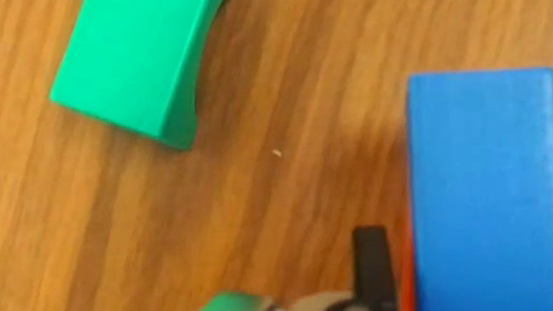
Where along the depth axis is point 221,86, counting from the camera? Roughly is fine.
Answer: 22 cm
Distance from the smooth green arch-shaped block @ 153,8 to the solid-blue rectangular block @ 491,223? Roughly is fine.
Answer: 10 cm
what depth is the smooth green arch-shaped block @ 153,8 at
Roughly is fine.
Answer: 20 cm
